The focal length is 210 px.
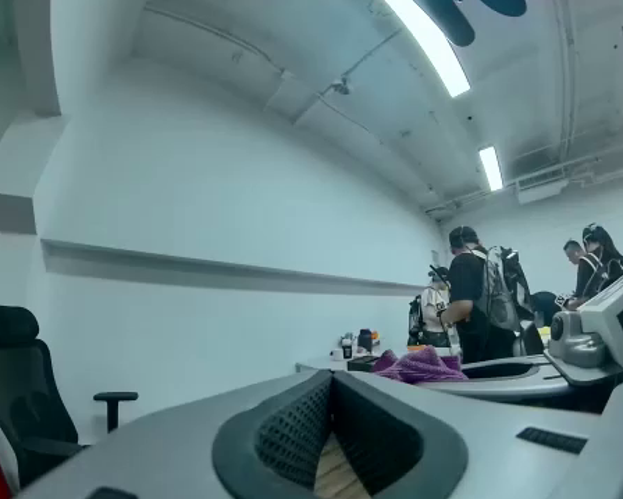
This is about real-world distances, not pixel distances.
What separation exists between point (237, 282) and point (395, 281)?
73.52 inches

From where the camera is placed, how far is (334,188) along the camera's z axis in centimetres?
220.2

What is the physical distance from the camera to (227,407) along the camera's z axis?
0.210ft

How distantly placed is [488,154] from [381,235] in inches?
65.11

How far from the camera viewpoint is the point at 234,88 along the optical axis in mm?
1744

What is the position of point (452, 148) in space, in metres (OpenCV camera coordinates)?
(1.939, -1.472, 2.440)

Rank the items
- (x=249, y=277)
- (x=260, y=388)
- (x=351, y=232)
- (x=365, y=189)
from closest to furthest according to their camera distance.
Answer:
(x=260, y=388)
(x=249, y=277)
(x=351, y=232)
(x=365, y=189)

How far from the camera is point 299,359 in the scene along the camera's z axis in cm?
162.1

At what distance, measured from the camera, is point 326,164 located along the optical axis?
221.9cm

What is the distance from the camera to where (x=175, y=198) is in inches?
49.84

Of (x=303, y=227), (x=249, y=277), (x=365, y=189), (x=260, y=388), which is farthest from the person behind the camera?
(x=365, y=189)

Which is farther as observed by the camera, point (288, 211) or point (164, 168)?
point (288, 211)

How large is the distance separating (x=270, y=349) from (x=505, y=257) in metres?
1.792

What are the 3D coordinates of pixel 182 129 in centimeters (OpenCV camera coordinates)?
(-97.9, -91.2, 137.7)

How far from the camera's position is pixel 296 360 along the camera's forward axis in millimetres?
1605

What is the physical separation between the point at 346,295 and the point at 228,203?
1417mm

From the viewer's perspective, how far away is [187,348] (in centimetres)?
119.5

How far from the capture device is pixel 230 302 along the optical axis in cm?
145.8

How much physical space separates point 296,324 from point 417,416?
5.770ft

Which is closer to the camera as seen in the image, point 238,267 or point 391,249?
point 238,267

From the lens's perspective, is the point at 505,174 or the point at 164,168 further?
the point at 505,174

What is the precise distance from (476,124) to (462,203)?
5.411 feet

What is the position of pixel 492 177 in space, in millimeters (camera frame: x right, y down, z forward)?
(2415, -1037, 2193)
